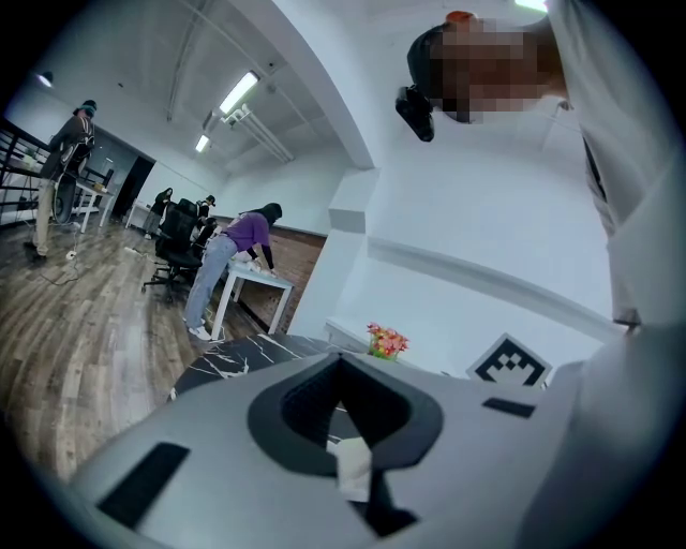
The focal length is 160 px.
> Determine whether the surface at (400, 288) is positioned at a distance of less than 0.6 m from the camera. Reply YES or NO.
NO
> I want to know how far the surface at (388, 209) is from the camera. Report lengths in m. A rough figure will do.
1.38
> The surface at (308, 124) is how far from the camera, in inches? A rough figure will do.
78
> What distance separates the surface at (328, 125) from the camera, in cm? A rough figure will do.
191
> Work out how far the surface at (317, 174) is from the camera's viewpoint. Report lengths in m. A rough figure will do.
2.09
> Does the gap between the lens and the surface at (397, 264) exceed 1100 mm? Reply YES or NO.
YES
